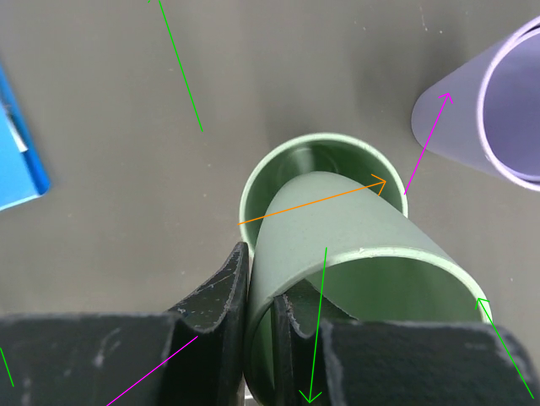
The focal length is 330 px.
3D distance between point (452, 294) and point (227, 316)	86mm
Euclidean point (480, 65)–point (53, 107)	331mm
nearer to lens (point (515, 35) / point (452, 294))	point (452, 294)
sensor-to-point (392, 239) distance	97mm
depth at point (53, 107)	296mm
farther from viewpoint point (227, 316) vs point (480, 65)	point (480, 65)
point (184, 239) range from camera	316mm
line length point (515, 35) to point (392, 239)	134mm
